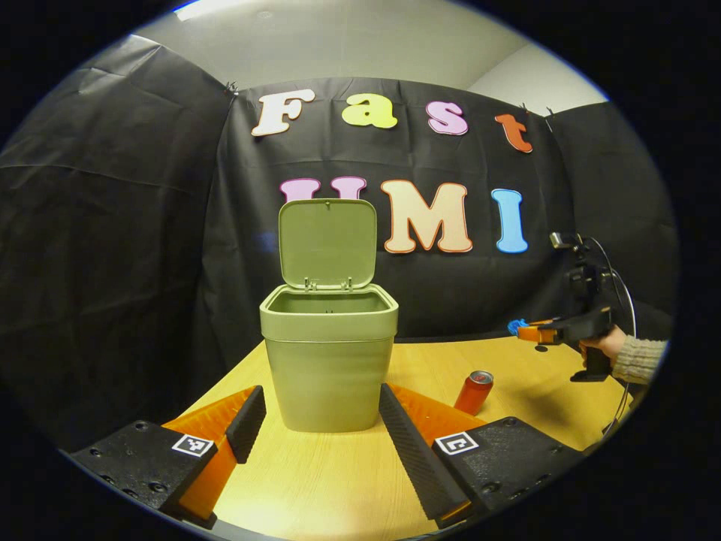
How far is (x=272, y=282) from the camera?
0.840 metres

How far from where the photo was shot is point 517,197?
0.780m

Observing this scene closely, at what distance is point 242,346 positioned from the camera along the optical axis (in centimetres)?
87.4

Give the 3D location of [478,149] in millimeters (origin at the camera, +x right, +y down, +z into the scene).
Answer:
(507, -550, 772)

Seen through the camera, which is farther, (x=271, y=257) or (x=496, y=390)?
(x=271, y=257)

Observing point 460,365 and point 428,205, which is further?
point 428,205

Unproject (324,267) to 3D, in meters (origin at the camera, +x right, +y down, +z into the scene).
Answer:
(-0.069, -0.007, 0.449)

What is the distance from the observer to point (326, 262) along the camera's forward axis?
44.7cm

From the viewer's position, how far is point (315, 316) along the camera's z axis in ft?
0.935

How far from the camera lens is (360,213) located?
1.423ft

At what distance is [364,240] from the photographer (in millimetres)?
451

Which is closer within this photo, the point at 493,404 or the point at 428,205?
the point at 493,404

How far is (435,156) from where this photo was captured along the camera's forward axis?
794mm

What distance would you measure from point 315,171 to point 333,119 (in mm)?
284

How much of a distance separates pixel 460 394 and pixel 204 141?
1185mm

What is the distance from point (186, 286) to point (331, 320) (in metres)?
0.702

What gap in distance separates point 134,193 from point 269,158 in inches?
20.81

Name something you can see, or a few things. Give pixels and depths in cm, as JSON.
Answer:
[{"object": "green bin", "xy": [328, 361], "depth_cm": 30.1}, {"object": "pop can", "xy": [472, 391], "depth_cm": 36.3}]
